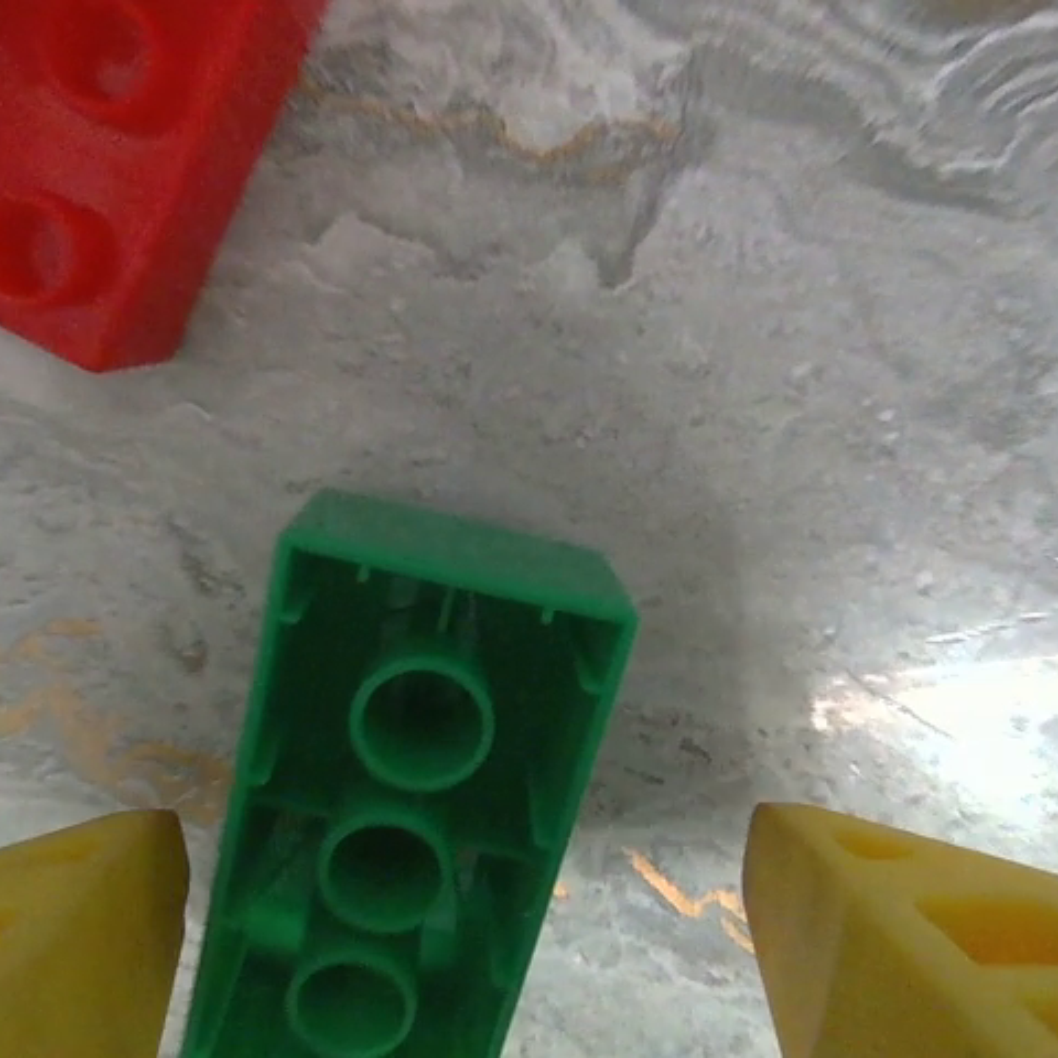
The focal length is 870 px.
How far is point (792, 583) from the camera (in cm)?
9.7
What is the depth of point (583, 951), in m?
0.110
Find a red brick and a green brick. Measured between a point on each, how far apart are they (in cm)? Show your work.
Red brick: at (42, 157), depth ≈ 7.1 cm
Green brick: at (428, 774), depth ≈ 8.0 cm
Offset across the image ≈ 6.2 cm
Depth offset = 8.0 − 7.1 = 0.9 cm
Distance = √(offset across the image² + depth offset²) = √(6.2² + 0.9²) = 6.3 cm
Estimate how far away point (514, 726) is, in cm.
9.1
